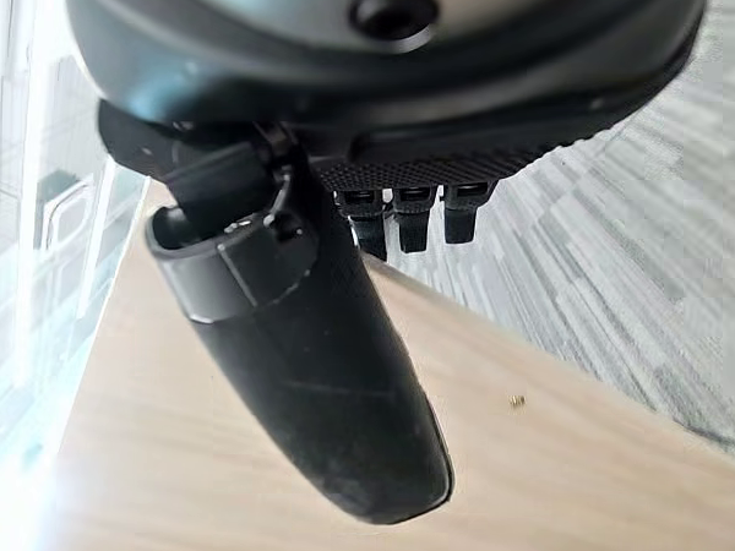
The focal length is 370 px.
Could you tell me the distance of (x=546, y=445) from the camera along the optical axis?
0.663 ft

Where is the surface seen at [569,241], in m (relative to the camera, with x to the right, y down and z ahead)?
(0.590, -0.098, 1.089)

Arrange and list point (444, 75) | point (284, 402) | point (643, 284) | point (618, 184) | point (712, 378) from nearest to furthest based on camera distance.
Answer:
point (444, 75) < point (284, 402) < point (712, 378) < point (643, 284) < point (618, 184)

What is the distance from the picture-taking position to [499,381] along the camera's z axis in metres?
0.185

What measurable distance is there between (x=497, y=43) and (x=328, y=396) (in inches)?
2.26

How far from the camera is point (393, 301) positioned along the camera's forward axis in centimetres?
16.2

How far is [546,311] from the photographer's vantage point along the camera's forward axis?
1040mm

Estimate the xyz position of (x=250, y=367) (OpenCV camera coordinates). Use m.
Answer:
(-0.020, 0.016, 0.062)

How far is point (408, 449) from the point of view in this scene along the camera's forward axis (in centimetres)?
7.9

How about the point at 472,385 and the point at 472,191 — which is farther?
the point at 472,385

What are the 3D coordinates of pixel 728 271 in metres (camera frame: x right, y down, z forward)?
(0.694, -0.008, 0.707)

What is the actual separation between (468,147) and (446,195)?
0.085 m

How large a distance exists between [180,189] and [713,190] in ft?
3.543

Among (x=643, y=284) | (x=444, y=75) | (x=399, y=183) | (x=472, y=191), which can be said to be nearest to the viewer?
(x=444, y=75)

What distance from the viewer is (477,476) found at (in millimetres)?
213

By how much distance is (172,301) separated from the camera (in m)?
0.154

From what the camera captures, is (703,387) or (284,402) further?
(703,387)

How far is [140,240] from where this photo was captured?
140mm

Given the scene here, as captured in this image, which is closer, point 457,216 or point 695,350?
point 457,216

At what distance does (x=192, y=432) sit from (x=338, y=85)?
19.3 cm

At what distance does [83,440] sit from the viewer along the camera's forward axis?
0.176m

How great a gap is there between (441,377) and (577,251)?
1.032 metres

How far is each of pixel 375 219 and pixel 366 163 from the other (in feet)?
0.300
